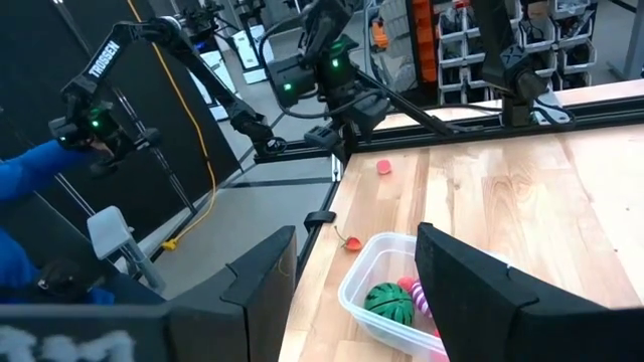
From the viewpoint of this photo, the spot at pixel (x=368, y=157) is 0.748 meters away.
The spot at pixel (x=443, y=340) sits 0.086 meters from the camera.
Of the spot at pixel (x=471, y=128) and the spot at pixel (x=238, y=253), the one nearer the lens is the spot at pixel (x=471, y=128).
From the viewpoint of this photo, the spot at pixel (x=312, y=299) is 0.473 meters away.
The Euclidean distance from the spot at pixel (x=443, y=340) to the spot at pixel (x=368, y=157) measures 0.674 meters.
